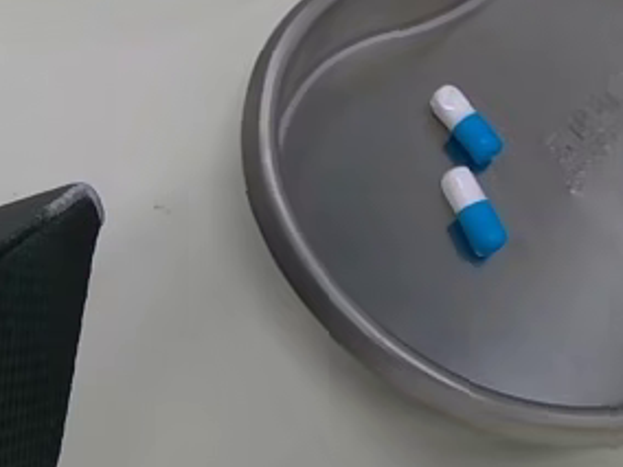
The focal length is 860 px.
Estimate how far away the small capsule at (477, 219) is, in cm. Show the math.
True size ≈ 2.0 cm
Edges: (452, 169), (495, 254)
Size in the image = √((495 - 452)² + (254 - 169)²) = 95 px
Depth = focal length · true size / size in the image = 860 · 2.0 / 95 = 18.1 cm
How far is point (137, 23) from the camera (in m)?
0.19
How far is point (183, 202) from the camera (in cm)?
17.8
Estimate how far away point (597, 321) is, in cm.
18.4
